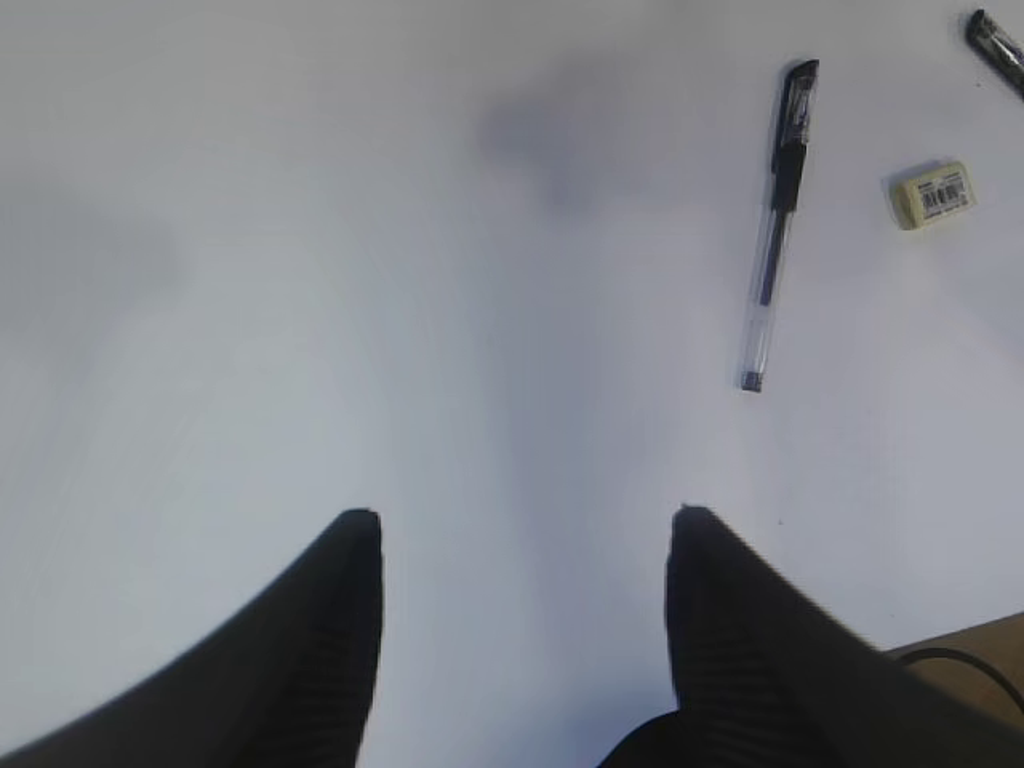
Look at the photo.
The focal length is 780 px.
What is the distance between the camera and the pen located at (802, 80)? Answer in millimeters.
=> Maybe 355 mm.
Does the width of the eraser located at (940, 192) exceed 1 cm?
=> Yes.
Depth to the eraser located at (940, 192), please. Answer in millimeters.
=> Somewhere near 365 mm.
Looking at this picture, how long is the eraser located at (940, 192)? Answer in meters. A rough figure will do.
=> My estimate is 0.04 m.
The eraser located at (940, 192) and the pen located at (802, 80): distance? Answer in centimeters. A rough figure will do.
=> I get 8 cm.
